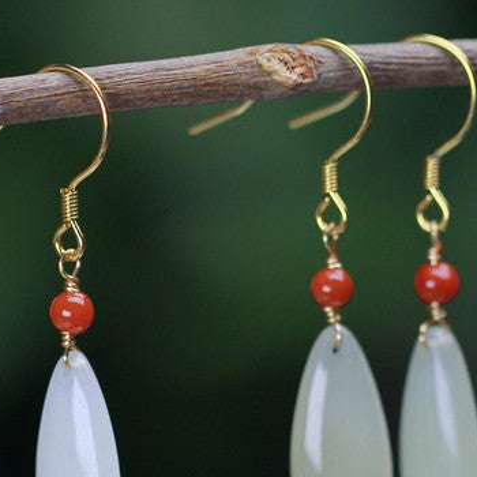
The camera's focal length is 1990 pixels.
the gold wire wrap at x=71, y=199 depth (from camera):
169 mm
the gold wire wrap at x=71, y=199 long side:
25 mm
